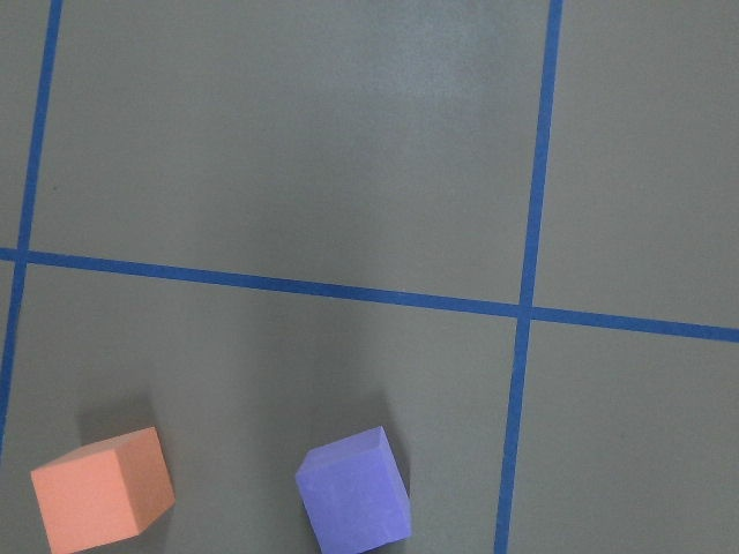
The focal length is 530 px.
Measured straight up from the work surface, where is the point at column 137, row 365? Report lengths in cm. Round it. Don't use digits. zero centimetres
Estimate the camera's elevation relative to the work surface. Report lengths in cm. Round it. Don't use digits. forty-two centimetres
